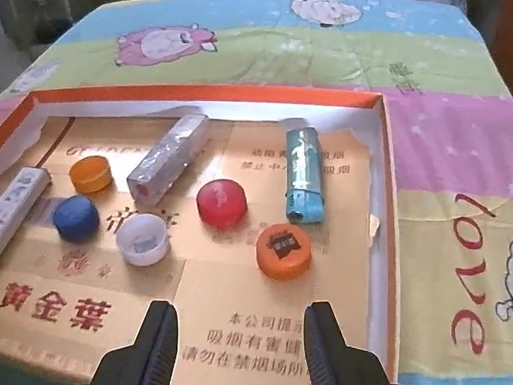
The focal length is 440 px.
Prompt: Quick check: width of the orange cap at [281, 247]? Tell me briefly.
Response: 29 mm or so.

Prompt: camera to the orange cap at [281, 247] distance pls
Tell me briefly.
Response: 229 mm.

